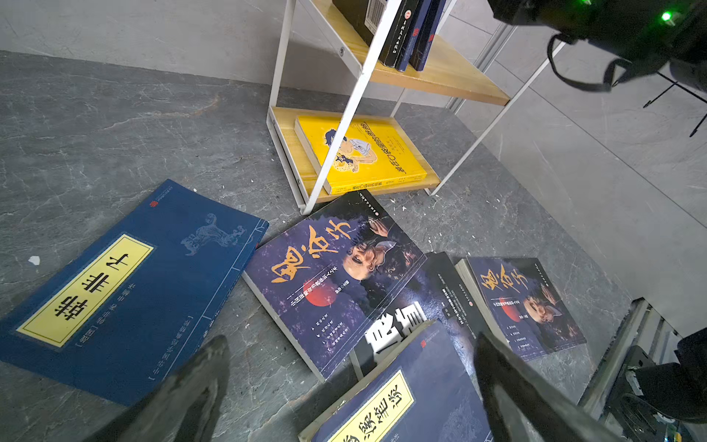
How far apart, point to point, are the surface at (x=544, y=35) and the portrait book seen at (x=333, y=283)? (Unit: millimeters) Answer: Approximately 881 millimetres.
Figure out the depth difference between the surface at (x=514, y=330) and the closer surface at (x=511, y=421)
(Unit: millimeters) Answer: Depth difference is 282 millimetres.
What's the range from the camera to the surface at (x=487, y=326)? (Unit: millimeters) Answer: 355 millimetres from the camera.
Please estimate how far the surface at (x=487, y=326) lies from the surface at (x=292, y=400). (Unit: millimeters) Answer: That's roughly 279 millimetres.
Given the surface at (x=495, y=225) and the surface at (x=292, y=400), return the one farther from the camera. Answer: The more distant is the surface at (x=495, y=225).
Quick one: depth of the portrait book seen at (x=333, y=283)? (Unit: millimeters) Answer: 286 millimetres or so.
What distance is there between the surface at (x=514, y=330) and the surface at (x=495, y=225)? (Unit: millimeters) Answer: My estimate is 246 millimetres.
